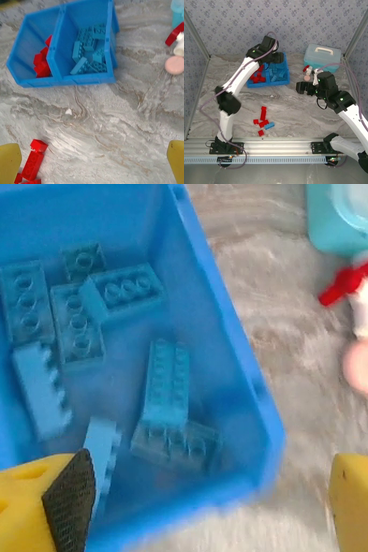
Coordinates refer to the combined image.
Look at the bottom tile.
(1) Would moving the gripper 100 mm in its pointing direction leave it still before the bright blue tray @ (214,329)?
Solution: Yes
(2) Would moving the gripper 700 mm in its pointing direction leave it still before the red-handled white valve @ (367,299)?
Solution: No
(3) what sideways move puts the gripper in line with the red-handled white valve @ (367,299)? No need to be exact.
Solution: 14 cm to the right
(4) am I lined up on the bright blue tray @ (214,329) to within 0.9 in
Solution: No
